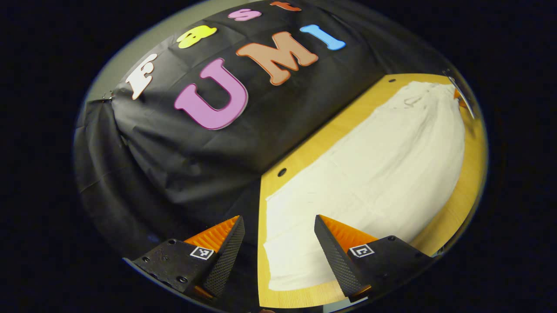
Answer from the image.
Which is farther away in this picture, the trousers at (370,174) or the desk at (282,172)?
the desk
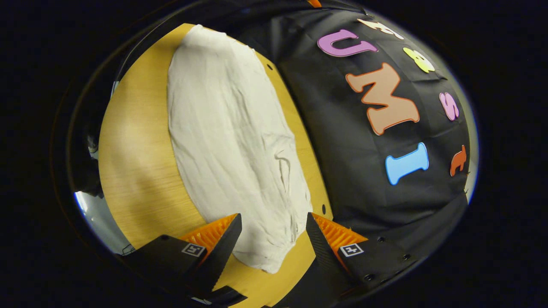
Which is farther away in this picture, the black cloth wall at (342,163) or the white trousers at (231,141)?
the black cloth wall
